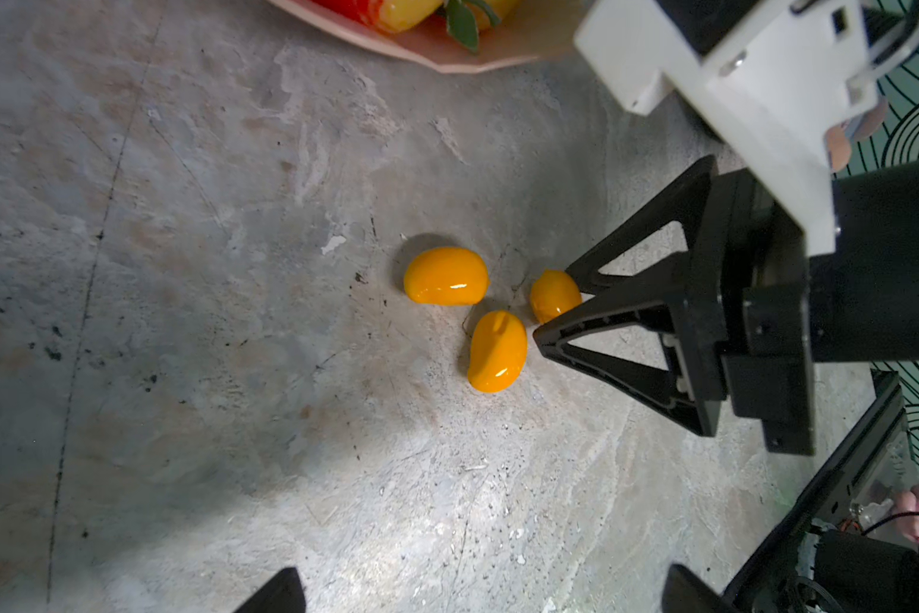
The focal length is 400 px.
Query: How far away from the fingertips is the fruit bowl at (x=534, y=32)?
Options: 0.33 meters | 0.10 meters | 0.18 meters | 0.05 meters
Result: 0.18 meters
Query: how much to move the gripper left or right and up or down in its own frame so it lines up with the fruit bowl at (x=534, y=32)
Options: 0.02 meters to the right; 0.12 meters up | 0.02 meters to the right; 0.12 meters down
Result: 0.02 meters to the right; 0.12 meters up
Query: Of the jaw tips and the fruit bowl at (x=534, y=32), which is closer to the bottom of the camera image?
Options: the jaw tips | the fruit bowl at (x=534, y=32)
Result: the jaw tips
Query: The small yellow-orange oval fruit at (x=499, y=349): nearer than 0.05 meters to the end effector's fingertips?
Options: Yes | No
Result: No
